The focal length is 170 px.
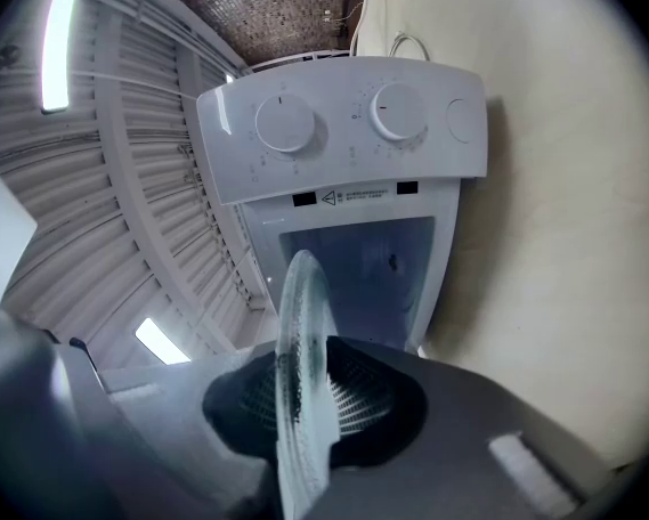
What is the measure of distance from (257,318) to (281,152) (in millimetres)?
3383

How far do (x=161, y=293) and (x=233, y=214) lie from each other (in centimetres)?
151.4

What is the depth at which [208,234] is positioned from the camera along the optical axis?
2.230 meters

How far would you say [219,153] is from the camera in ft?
0.331

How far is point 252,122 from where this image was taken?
9.0 cm

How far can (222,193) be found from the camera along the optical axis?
11.8cm

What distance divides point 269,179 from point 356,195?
79 mm

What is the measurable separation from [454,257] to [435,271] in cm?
3.3

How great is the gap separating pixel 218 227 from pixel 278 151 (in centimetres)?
294.6

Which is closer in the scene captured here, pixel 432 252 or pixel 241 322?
pixel 432 252

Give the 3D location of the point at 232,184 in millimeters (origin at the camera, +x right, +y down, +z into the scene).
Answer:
(-71, -58, 114)

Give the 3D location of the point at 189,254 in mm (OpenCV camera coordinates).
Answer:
(-1722, -55, 1848)

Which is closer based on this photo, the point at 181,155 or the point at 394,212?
the point at 394,212

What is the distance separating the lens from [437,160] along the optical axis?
0.107m

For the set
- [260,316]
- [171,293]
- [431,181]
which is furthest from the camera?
[260,316]

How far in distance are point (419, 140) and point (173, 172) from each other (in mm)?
2601

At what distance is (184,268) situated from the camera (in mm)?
1741

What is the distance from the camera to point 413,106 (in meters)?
0.078

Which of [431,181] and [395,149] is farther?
[431,181]

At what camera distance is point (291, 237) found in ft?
0.608

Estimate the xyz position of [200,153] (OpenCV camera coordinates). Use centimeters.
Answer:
(-175.3, -150.2, 183.9)

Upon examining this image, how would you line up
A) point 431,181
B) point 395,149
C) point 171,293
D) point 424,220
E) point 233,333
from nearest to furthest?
point 395,149 → point 431,181 → point 424,220 → point 171,293 → point 233,333

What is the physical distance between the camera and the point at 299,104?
8.0 cm
